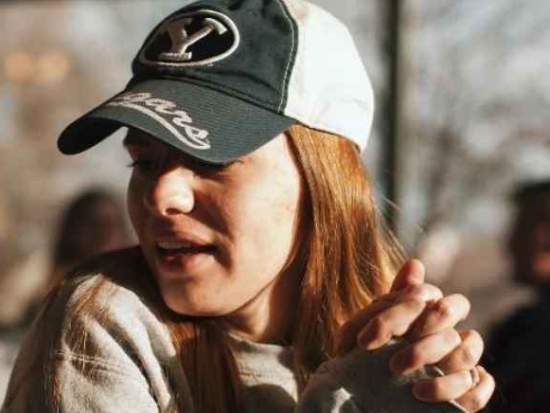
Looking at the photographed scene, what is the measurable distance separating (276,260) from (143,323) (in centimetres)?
18

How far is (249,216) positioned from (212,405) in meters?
0.22

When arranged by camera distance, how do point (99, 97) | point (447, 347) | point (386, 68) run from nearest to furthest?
point (447, 347) → point (386, 68) → point (99, 97)

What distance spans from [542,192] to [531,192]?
44mm

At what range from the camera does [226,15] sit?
1.16m

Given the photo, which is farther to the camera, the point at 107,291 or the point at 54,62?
the point at 54,62

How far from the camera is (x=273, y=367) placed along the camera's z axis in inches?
48.7

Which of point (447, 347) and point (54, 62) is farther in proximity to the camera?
point (54, 62)

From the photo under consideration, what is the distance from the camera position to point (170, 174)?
3.67 ft

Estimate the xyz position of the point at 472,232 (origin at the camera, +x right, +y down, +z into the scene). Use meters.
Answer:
(0.87, 0.11, 4.43)

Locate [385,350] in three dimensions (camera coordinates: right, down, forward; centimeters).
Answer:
(11, 15, 103)

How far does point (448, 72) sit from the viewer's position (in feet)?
14.4

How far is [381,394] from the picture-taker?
1.02 metres

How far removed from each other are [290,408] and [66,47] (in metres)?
4.32

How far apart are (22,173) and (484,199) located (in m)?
2.61

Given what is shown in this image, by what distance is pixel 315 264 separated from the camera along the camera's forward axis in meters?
1.24

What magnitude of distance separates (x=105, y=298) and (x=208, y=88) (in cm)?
27

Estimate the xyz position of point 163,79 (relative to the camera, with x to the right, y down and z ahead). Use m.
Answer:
(-0.13, -0.15, 1.17)

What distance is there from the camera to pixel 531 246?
10.5ft

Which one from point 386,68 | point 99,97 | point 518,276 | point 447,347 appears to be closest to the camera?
point 447,347

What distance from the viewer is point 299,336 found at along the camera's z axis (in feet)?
4.14

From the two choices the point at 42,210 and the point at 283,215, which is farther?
the point at 42,210

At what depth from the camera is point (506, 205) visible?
14.3 feet
